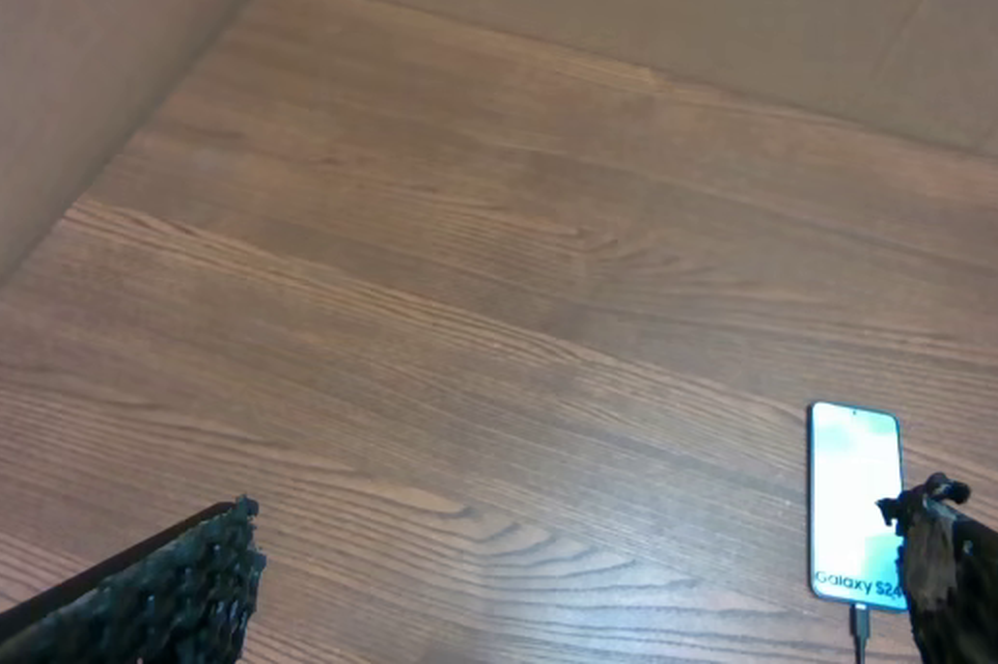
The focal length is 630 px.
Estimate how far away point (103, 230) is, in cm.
58.3
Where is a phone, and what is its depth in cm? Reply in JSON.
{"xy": [854, 433], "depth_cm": 53.1}
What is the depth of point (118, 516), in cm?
46.7
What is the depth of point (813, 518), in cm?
49.7
